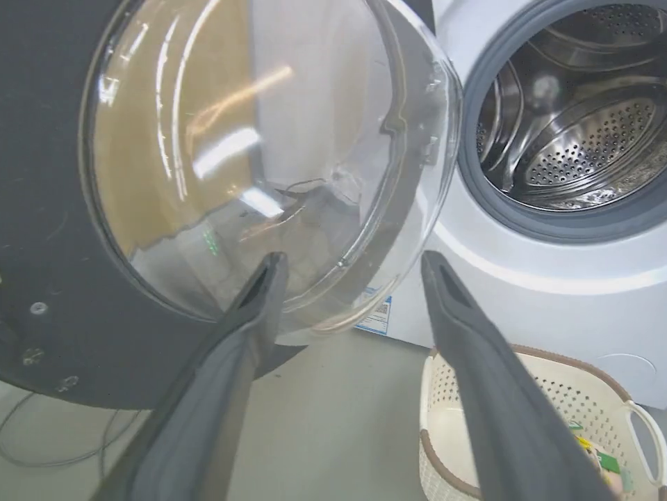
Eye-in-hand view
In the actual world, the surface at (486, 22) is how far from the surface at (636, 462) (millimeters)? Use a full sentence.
distance from the surface at (486, 22) to the surface at (636, 462) is roughly 591 mm
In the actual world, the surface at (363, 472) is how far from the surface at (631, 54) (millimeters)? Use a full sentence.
distance from the surface at (363, 472) to the surface at (631, 54) is roughly 852 mm
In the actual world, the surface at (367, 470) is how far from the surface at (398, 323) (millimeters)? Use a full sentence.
distance from the surface at (367, 470) to the surface at (398, 323) is roughly 256 mm
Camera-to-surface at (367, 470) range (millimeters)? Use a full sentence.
The depth of the surface at (367, 470) is 532 mm.
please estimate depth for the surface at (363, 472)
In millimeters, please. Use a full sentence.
The surface at (363, 472) appears at a camera distance of 529 mm.
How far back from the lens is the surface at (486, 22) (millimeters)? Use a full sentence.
The estimated depth of the surface at (486, 22) from the camera is 386 mm.
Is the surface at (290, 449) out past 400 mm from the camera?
yes
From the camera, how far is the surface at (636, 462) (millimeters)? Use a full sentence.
As far as I can tell, the surface at (636, 462) is 395 mm from the camera.
